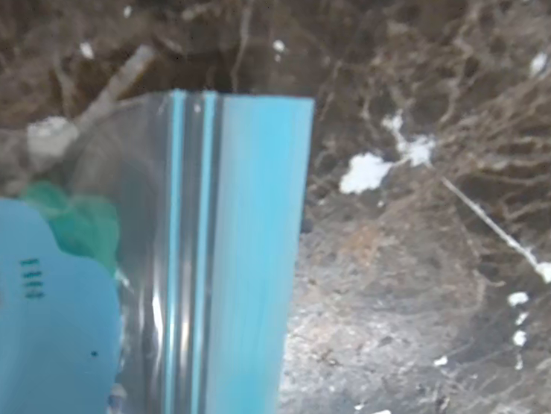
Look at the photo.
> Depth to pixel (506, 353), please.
133 mm, roughly.
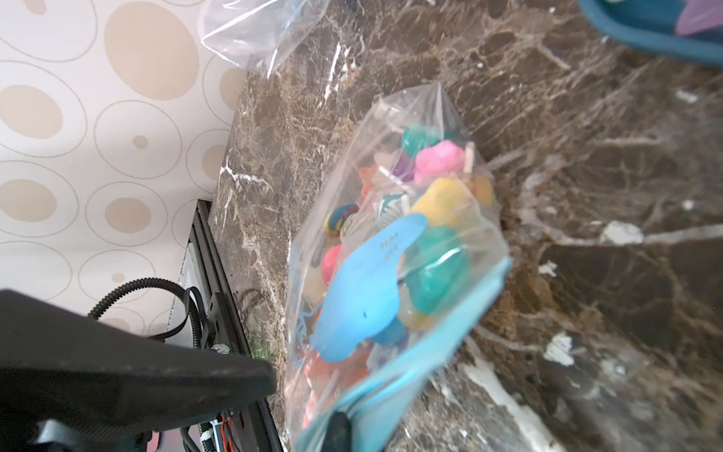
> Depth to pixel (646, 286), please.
94 mm, roughly.
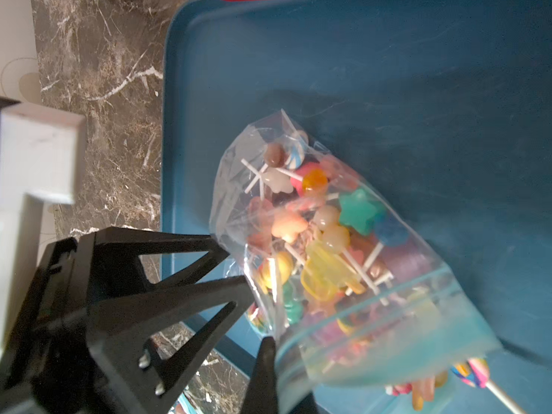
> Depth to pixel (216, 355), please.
253 mm, roughly.
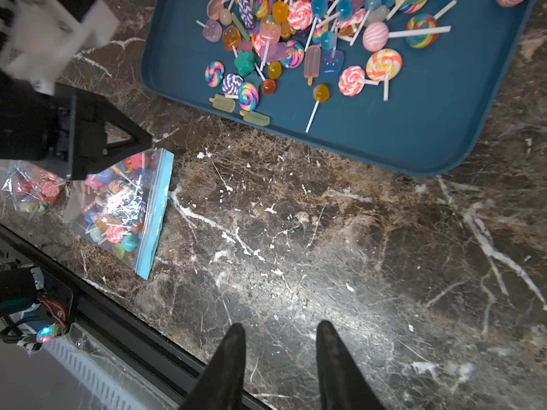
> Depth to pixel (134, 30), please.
330 mm, roughly.
